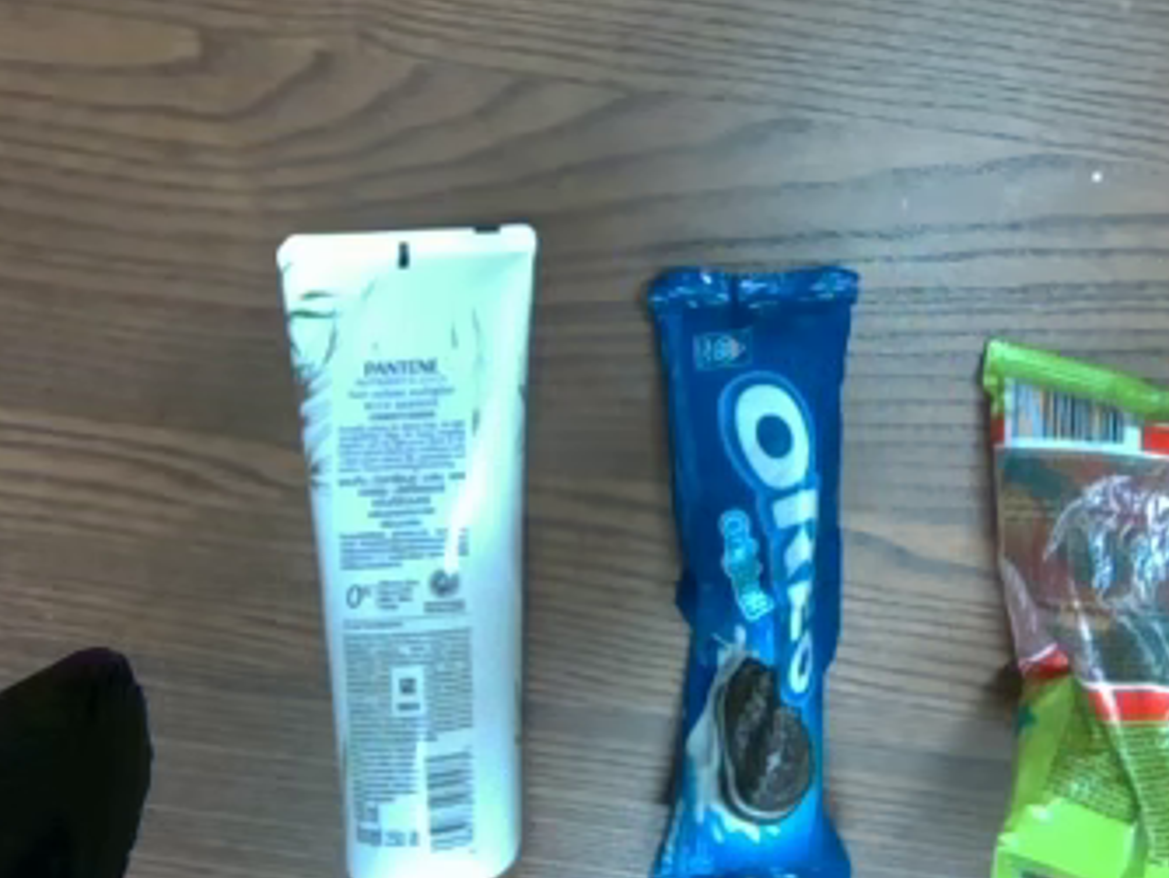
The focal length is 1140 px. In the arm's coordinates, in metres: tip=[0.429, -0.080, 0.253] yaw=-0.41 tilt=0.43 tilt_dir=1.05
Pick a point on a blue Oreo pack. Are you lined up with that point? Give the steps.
Blue Oreo pack: at (750, 330)
Spot straight below the gripper: (689, 410)
Gap right in the image: about 0.017 m
Gap up in the image: about 0.023 m
Image right, in the arm's axes = (cos(yaw), sin(yaw)) = (cos(-0.41), sin(-0.41)) = (0.917, -0.399)
Image up, in the arm's axes = (-sin(yaw), cos(yaw)) = (0.399, 0.917)
Move = gap right * image right + gap up * image up = 0.017 * (0.917, -0.399) + 0.023 * (0.399, 0.917) = (0.025, 0.014) m
Target = tip + move = (0.429, -0.080) + (0.025, 0.014) = (0.454, -0.066) m
Length of the move = sqrt(0.025^2 + 0.014^2) = 0.029 m
Lined up (within 0.02 m)? 0.029 >= 0.02, so no
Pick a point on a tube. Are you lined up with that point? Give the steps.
Tube: at (411, 299)
Spot straight below the gripper: (689, 410)
Gap right in the image: about -0.082 m
Gap up in the image: about 0.032 m
Image right, in the arm's axes = (cos(yaw), sin(yaw)) = (cos(-0.41), sin(-0.41)) = (0.917, -0.399)
Image up, in the arm's axes = (-sin(yaw), cos(yaw)) = (0.399, 0.917)
Move = gap right * image right + gap up * image up = -0.082 * (0.917, -0.399) + 0.032 * (0.399, 0.917) = (-0.062, 0.062) m
Target = tip + move = (0.429, -0.080) + (-0.062, 0.062) = (0.367, -0.018) m
Length of the move = sqrt((-0.062)^2 + 0.062^2) = 0.088 m
Lined up (within 0.02 m)? 0.088 >= 0.02, so no
